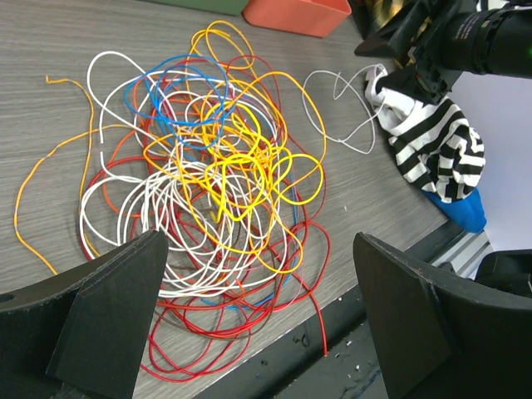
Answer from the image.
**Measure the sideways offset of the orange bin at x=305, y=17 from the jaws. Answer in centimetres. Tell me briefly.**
From here, 6.4 cm right.

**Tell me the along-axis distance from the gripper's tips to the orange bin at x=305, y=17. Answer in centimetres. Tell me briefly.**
Roughly 43.5 cm ahead of the tips.

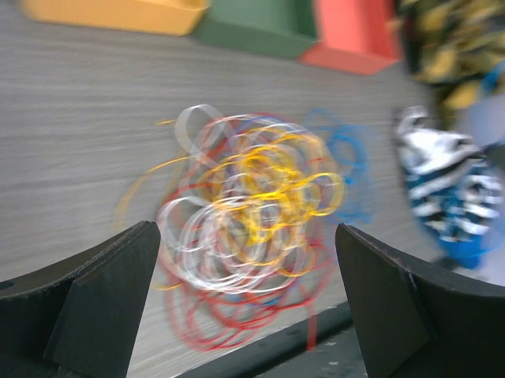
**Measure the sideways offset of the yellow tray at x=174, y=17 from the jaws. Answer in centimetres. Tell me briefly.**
From here, 8.4 cm left.

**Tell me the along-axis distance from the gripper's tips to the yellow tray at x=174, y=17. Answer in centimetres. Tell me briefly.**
Roughly 29.8 cm ahead of the tips.

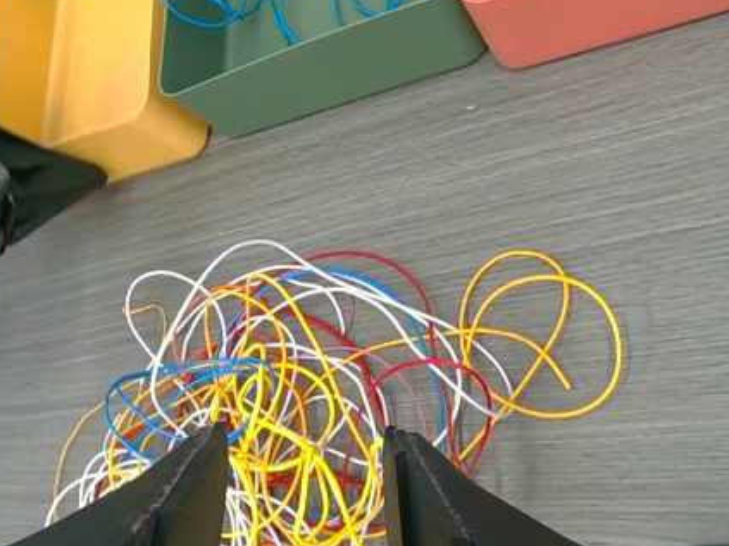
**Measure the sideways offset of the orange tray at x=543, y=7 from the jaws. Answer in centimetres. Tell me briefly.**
From here, 10.1 cm right.

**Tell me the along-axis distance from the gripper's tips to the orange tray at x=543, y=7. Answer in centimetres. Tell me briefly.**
Roughly 22.8 cm ahead of the tips.

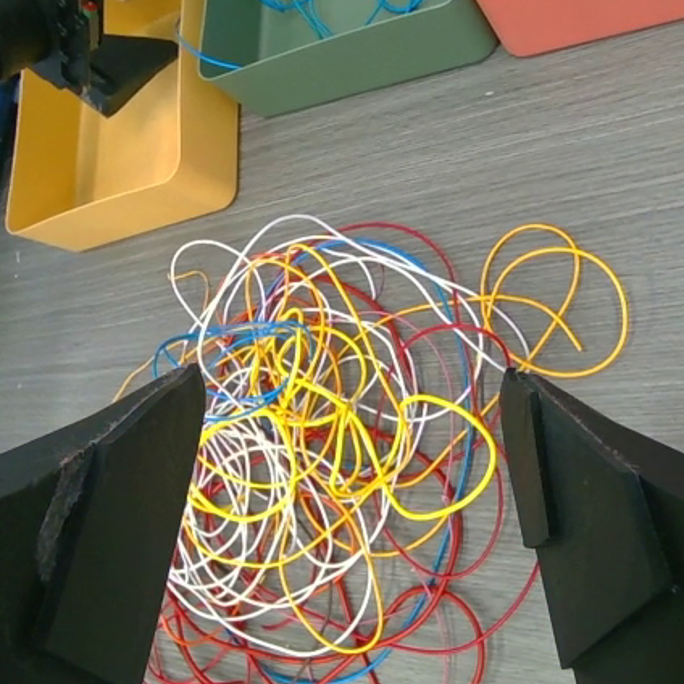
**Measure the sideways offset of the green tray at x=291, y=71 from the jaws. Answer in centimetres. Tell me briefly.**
From here, 4.3 cm left.

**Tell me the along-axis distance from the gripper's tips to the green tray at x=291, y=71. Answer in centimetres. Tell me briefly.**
Roughly 27.5 cm ahead of the tips.

